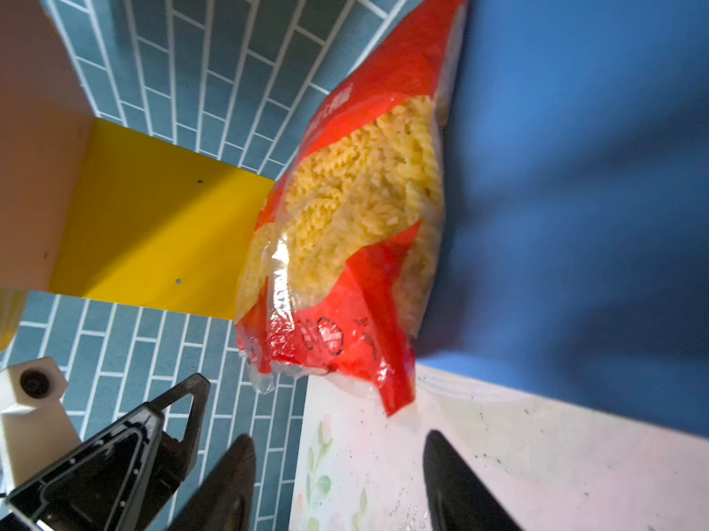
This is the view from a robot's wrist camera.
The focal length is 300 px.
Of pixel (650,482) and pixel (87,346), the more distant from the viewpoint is pixel (87,346).
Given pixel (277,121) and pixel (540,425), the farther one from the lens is pixel (277,121).
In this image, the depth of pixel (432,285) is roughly 0.17 m.
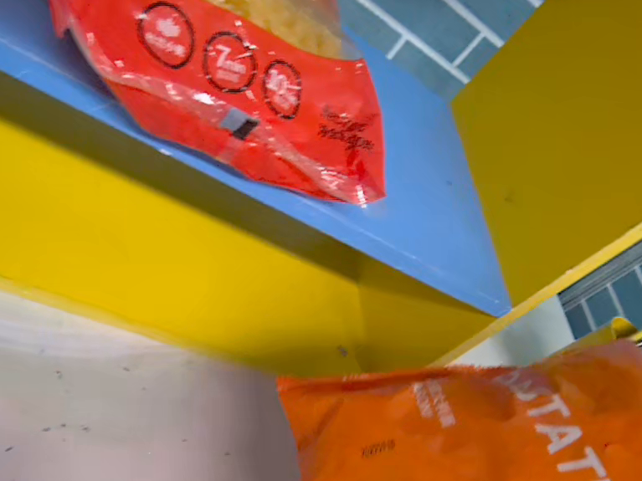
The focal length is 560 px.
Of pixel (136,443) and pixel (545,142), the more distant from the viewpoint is pixel (545,142).
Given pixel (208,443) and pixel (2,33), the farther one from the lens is pixel (208,443).
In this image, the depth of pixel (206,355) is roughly 0.38 m.
